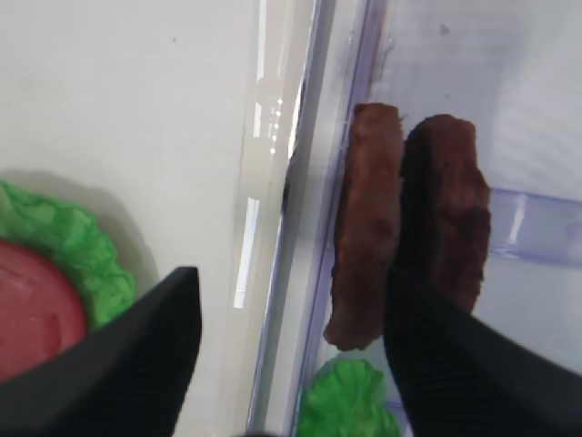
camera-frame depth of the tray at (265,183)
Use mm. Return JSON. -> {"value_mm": 219}
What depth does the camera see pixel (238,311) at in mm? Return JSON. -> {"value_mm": 235}
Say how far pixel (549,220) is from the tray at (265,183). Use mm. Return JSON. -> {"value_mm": 142}
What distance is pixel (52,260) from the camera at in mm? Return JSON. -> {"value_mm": 209}
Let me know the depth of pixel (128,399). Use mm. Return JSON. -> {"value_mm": 73}
